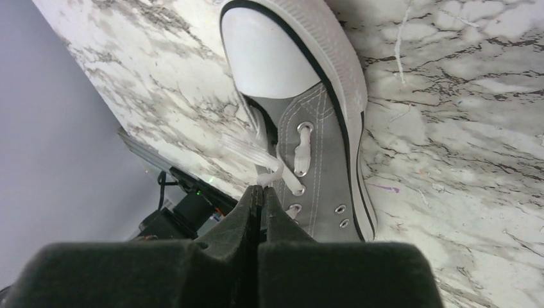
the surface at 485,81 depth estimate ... 130 mm
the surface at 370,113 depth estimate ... 183 mm
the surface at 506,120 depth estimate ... 136 mm
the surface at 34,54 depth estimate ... 480 mm
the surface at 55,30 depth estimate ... 445 mm
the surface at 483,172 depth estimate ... 162 mm
